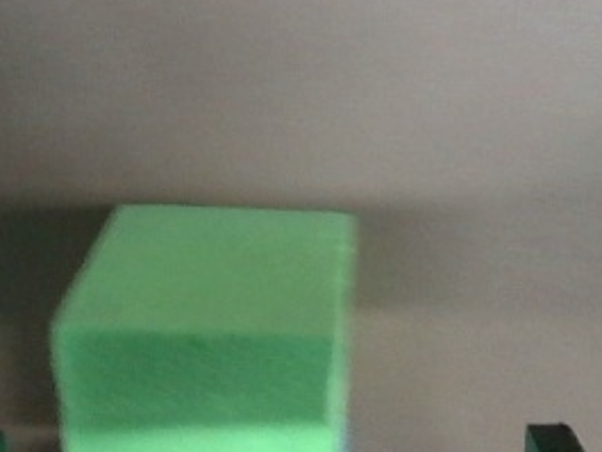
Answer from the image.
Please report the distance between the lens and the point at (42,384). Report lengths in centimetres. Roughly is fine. 26 cm
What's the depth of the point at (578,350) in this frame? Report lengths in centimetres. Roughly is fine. 25 cm
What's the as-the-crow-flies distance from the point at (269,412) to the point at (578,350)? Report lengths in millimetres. 110 mm
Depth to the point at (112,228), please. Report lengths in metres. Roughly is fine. 0.22 m
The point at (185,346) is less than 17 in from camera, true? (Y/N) Y
